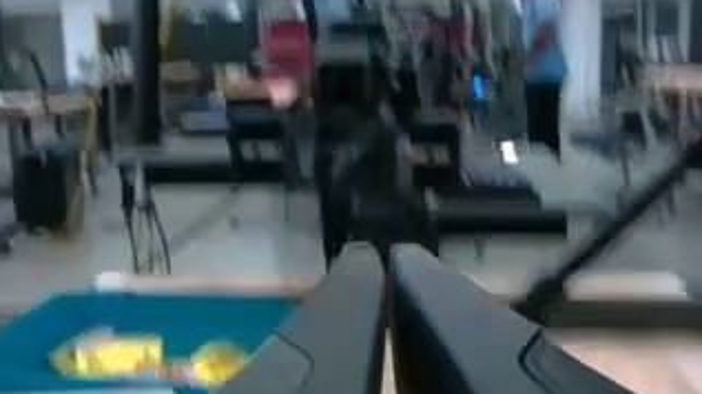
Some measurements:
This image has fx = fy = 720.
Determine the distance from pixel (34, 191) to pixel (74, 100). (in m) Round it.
About 0.61 meters apart.

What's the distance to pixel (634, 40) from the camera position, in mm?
Looks like 3901 millimeters.

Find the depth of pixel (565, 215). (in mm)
The depth is 1116 millimeters.

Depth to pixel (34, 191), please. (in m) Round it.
It's roughly 4.31 meters from the lens.

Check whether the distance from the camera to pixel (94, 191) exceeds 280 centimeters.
yes

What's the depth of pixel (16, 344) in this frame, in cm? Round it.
Estimated at 65 centimeters.

